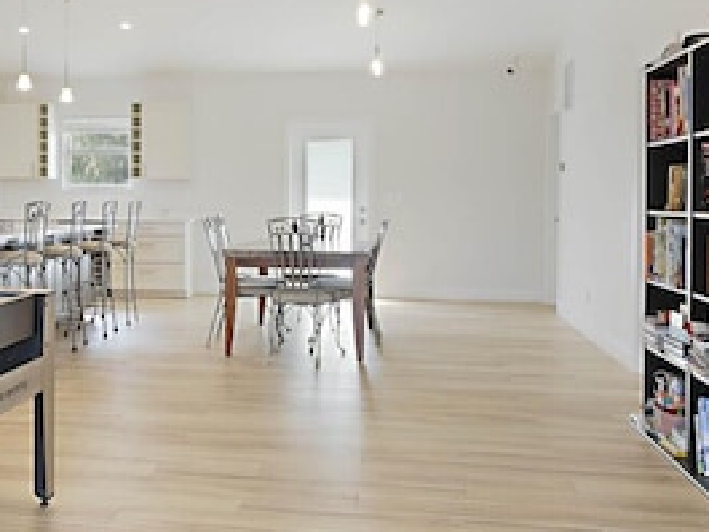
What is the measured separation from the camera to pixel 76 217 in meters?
7.75

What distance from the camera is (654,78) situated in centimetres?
448

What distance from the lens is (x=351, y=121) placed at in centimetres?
988

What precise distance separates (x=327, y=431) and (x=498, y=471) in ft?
2.76

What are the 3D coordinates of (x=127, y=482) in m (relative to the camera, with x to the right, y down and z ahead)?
(-0.87, 0.82, 3.39)

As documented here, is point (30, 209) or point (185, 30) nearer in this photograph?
point (30, 209)

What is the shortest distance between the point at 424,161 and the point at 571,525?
272 inches

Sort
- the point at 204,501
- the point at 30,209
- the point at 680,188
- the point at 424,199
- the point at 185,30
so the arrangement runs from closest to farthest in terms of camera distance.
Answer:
the point at 204,501
the point at 680,188
the point at 30,209
the point at 185,30
the point at 424,199

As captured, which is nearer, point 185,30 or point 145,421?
point 145,421

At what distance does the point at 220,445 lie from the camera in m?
3.98

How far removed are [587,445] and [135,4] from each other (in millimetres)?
5254

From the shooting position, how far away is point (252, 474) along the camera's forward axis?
3.59 metres

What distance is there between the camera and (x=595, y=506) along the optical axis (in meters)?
3.46

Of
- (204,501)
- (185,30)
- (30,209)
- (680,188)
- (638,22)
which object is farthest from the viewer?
(185,30)

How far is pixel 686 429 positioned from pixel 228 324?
10.2 feet

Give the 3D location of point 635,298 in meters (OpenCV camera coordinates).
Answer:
(1.64, 0.18, 5.89)

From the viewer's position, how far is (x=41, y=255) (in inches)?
247

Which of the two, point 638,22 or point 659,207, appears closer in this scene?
point 659,207

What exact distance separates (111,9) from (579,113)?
399 cm

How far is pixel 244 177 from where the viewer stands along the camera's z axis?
32.5ft

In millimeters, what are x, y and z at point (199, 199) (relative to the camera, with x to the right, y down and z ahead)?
(-1745, -748, 9932)

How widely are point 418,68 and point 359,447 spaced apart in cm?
630

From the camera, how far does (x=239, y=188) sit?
9914 mm
